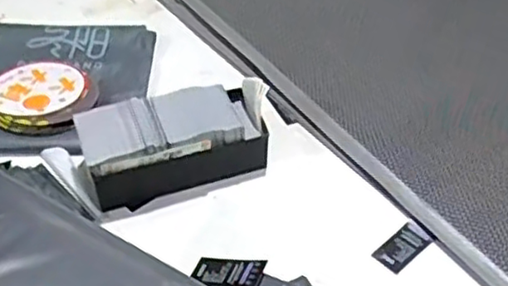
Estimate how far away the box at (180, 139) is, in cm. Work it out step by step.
Opposite edges: (72, 172), (267, 136)
Physical size ≈ 24.6 cm
Size in pixels = √((267 − 72)² + (172 − 136)²) = 198 px
Focal length ≈ 670 px
Distance from the camera = focal length × physical size ÷ size in pixels = 670 × 24.6 ÷ 198 = 83.2 cm
